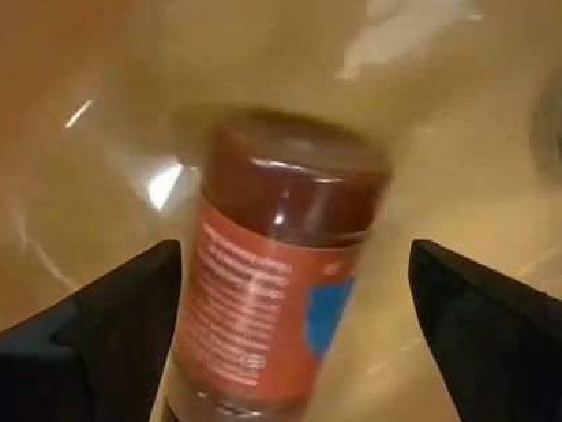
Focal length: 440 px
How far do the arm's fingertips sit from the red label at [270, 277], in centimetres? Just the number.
1.7
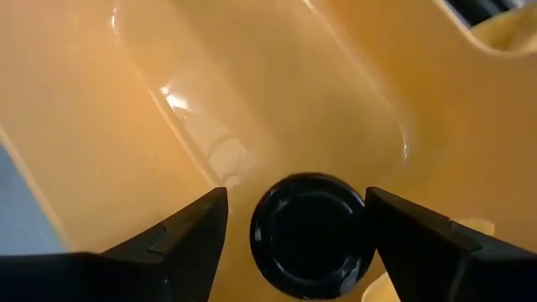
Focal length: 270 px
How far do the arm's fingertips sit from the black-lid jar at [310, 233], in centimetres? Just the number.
1.6
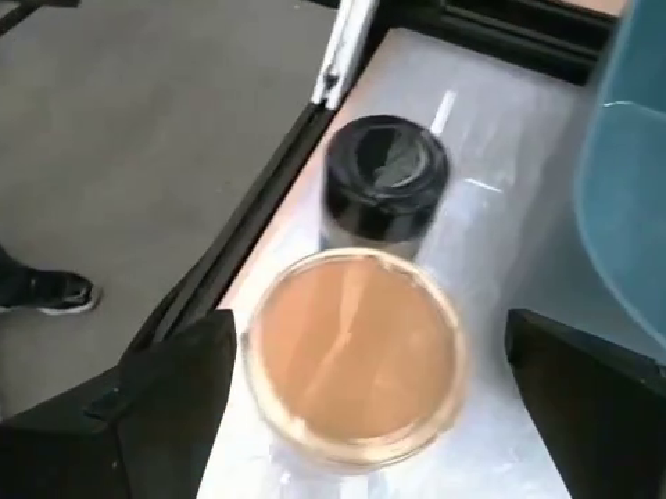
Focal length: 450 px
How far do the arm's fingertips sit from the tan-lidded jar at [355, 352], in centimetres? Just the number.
2.2
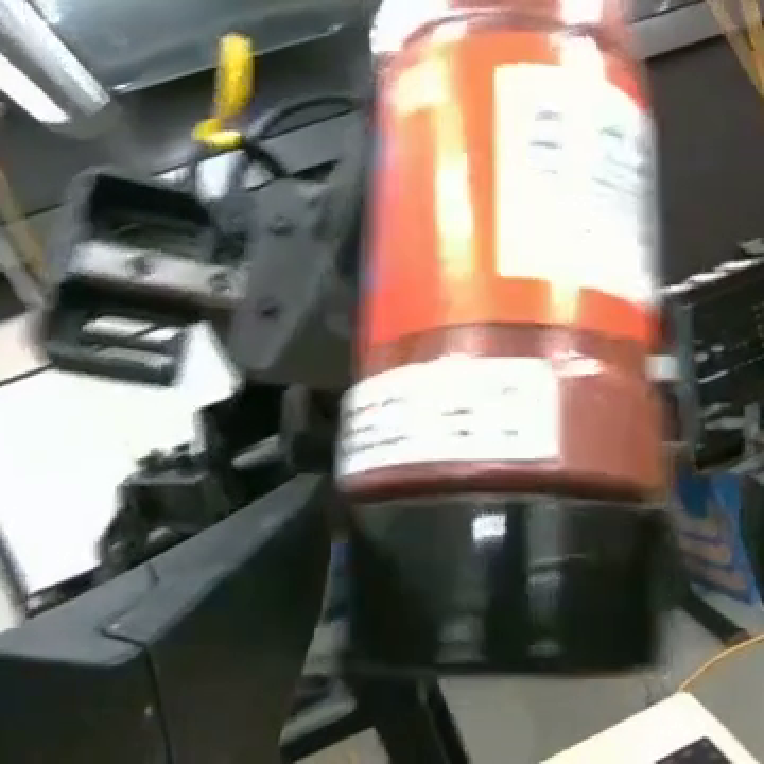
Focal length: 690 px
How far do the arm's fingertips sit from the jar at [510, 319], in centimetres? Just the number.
3.3
